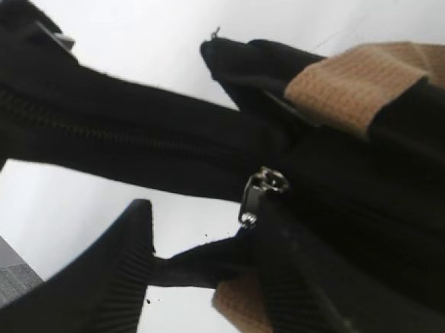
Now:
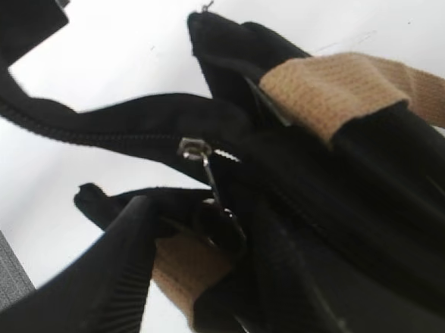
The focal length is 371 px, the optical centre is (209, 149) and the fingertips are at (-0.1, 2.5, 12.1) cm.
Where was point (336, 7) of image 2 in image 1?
[327, 4]
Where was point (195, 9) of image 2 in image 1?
[205, 38]
